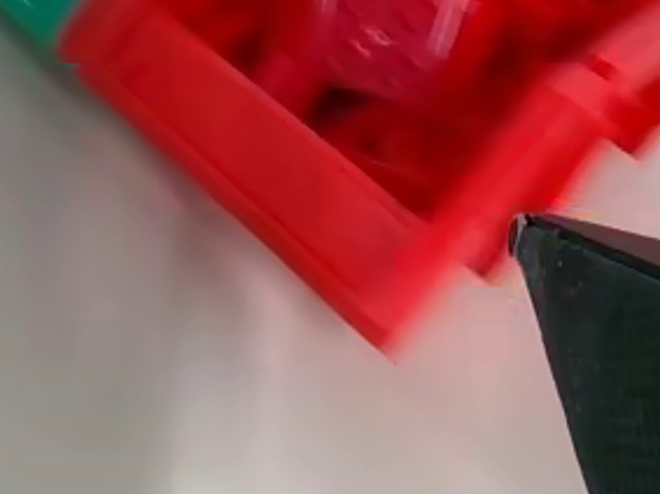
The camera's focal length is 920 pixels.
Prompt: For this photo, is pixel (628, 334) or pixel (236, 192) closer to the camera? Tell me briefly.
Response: Pixel (628, 334).

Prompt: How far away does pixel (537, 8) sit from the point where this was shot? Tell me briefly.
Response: That's 28.9 centimetres.

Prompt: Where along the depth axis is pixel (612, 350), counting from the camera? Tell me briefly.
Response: 9.0 centimetres or so.

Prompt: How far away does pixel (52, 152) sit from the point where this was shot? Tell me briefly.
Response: About 24.0 centimetres.

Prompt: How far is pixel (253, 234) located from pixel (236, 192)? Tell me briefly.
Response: Straight line: 1.1 centimetres.

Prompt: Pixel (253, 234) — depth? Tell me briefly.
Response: Looks like 22.0 centimetres.

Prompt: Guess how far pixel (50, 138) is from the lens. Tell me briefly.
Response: 24.3 centimetres or so.

